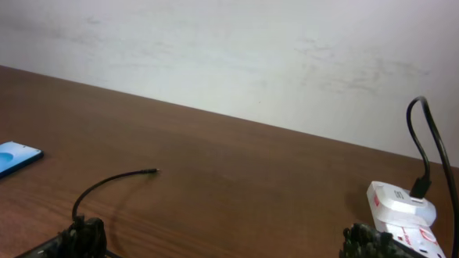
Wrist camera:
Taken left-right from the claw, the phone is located 0.336 meters to the left.
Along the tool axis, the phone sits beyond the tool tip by 0.266 meters.
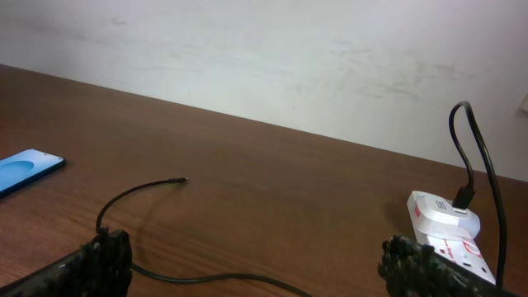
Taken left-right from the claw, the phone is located 0.338 meters to the left.
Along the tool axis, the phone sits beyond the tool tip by 0.263 meters.
